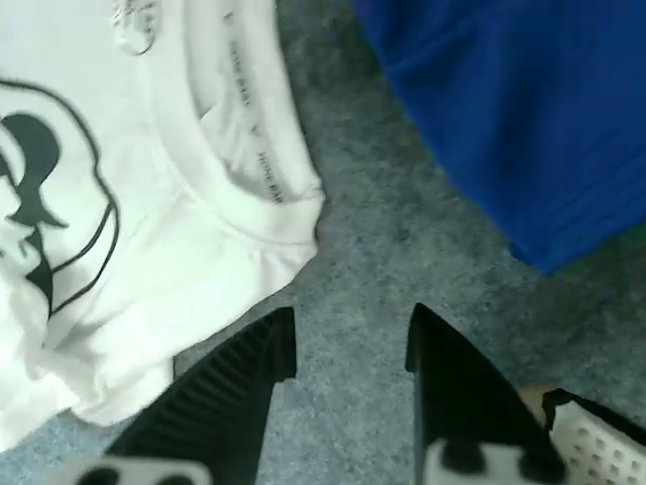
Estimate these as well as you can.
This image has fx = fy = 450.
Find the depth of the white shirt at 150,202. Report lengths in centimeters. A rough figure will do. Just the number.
22
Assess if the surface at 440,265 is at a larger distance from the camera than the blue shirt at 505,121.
yes
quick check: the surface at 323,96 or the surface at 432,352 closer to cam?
surface at 432,352
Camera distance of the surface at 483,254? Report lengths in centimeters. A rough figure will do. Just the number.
22
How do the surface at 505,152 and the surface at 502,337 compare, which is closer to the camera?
surface at 505,152
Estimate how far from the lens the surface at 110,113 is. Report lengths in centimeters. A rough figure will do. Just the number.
22
